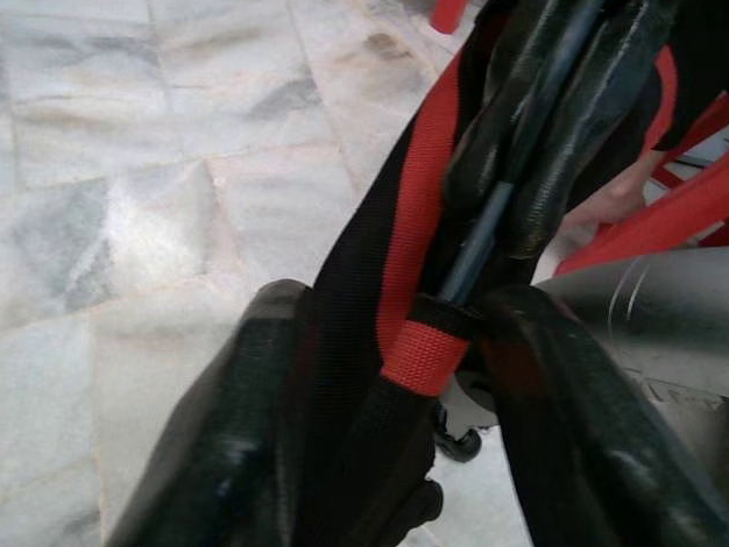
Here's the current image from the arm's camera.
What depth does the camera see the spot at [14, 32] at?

92.9 cm

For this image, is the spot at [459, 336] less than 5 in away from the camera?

yes

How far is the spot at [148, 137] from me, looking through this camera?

89.8 cm

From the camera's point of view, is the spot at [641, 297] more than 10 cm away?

yes

